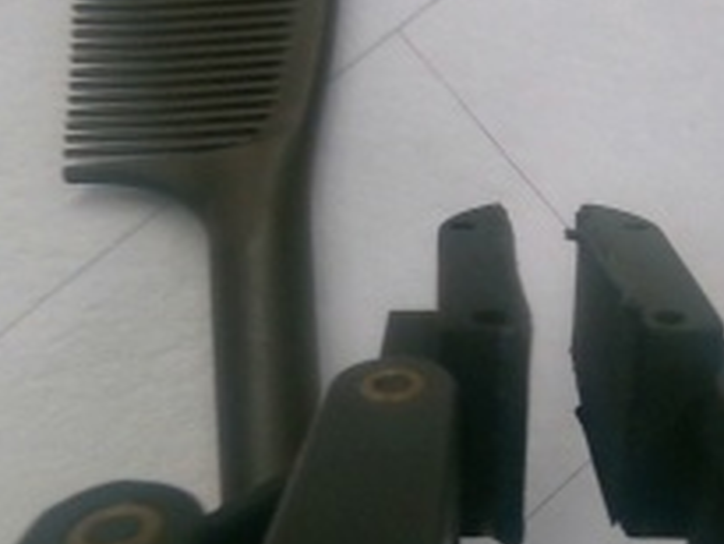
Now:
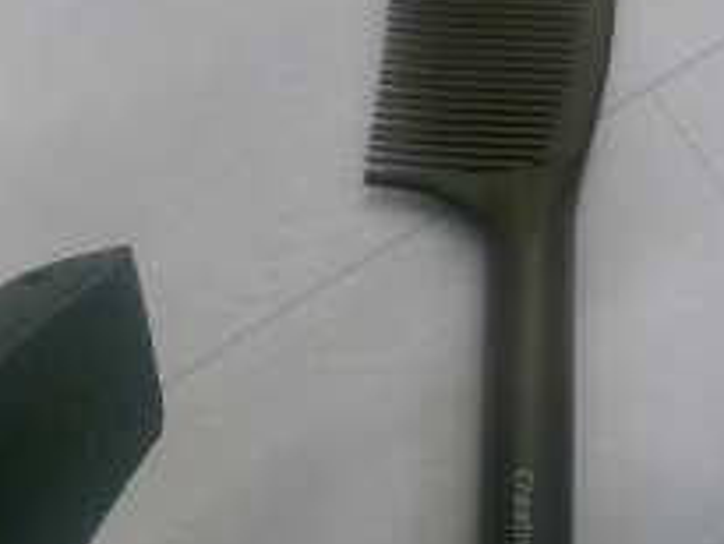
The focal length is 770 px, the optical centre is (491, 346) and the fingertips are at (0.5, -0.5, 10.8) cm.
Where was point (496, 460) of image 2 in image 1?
[234, 477]
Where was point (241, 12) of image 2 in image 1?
out of view
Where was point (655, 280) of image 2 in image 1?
[416, 250]
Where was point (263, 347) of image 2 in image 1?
out of view
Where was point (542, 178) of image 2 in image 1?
[264, 153]
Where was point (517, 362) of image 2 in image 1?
[246, 367]
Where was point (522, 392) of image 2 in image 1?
[252, 401]
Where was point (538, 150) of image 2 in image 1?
[258, 120]
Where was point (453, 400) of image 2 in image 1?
[201, 410]
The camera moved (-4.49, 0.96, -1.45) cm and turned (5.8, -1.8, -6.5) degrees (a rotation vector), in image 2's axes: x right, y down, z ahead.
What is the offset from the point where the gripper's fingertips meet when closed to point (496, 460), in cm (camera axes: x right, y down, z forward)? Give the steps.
Match in image 1: (234, 477)
Lens distortion: small
With the camera's turn undone = (234, 477) rotated by (-5.8, 1.8, 6.5) degrees = (238, 528)
Parallax in x = 238 − 496 = -258 px
Pixels from centre = 238 − 491 = -253 px
Depth = (focal length × move right − pixels from centre × move ahead) ÷ parallax = (770 × (-4.49) − (-253) × (-1.45)) ÷ (-258) = (-3457.3 − 366.85) ÷ (-258) = -3824.15 ÷ (-258) = 14.8 cm
Right of the camera = (x − centre x) × depth ÷ focal length = (496 − 491) × 14.8 ÷ 770 = 0.1 cm
Down from the camera = (y − centre y) × depth ÷ focal length = (460 − 346) × 14.8 ÷ 770 = 2.2 cm
Offset = (right, down, depth) − fingertips = (0.1, 2.2, 14.8) − (0.5, -0.5, 10.8) = (-0.4, 2.7, 4.0) cm
Between the fingers? no
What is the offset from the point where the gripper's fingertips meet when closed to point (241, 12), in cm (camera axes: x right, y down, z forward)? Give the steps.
Match in image 1: out of view, so can't triangulate
Depth ≈ 17.1 cm
Right of the camera = (x − centre x) × depth ÷ focal length = (241 − 491) × 17.1 ÷ 770 = -5.6 cm
Down from the camera = (y − centre y) × depth ÷ focal length = (12 − 346) × 17.1 ÷ 770 = -7.4 cm
Offset = (right, down, depth) − fingertips = (-5.6, -7.4, 17.1) − (0.5, -0.5, 10.8) = (-6.1, -6.9, 6.3) cm
Between the fingers? no
